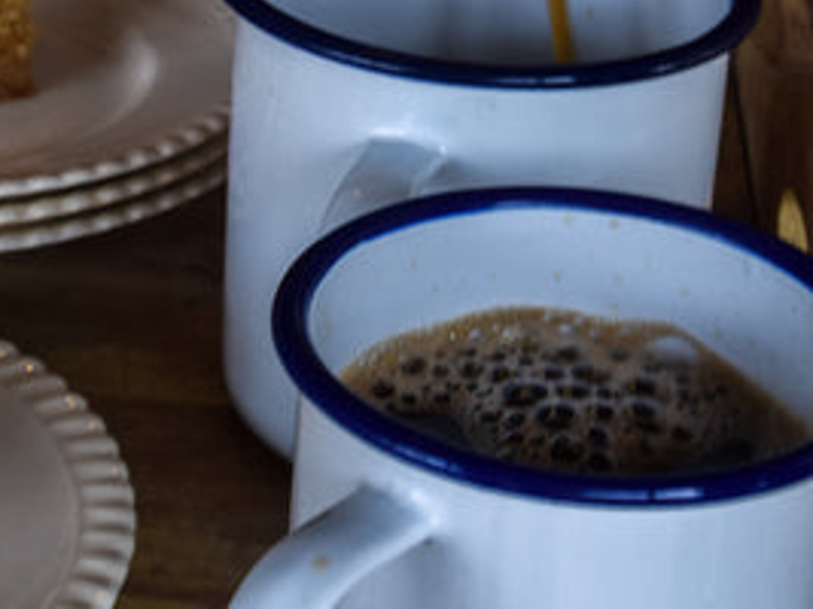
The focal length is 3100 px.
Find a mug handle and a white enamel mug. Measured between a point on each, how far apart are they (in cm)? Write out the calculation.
Mug handle: at (385, 178), depth ≈ 46.7 cm
White enamel mug: at (452, 71), depth ≈ 46.8 cm
Offset across the image ≈ 1.9 cm
Depth offset = 46.8 − 46.7 = 0.1 cm
Total distance = √(offset across the image² + depth offset²) = √(1.9² + 0.1²) = 1.9 cm
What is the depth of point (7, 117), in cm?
62.3
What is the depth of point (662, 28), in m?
0.541
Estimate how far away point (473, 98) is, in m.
0.470
